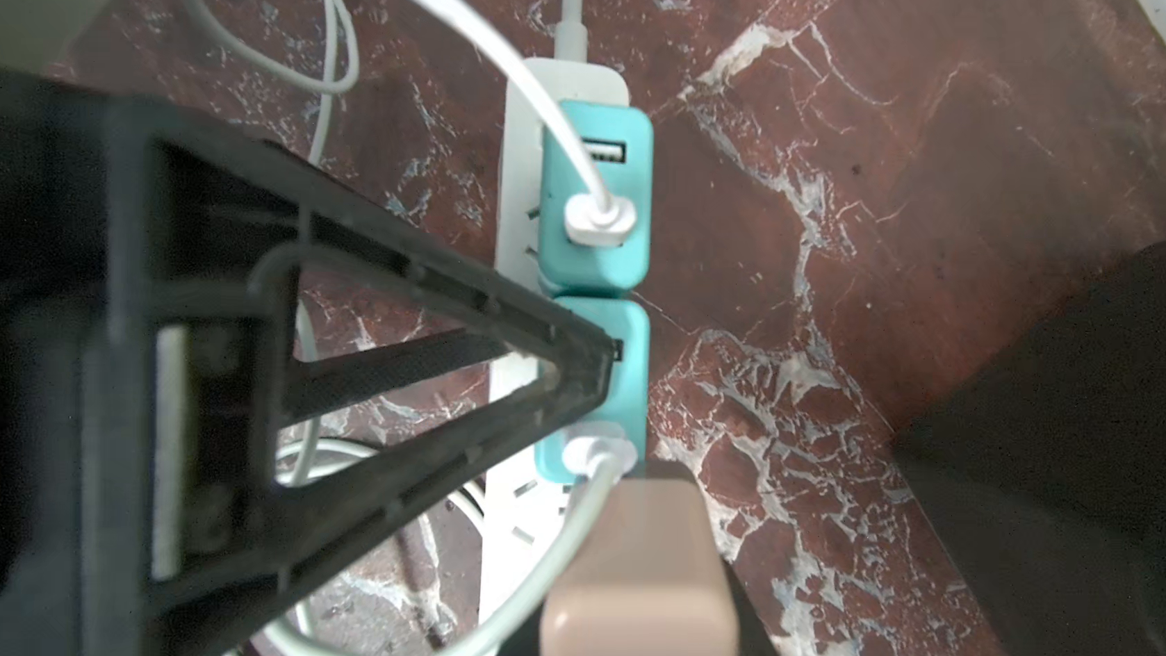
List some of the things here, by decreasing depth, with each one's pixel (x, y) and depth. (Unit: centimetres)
white power strip: [524, 513], 14.1 cm
teal usb charger: [619, 140], 10.8 cm

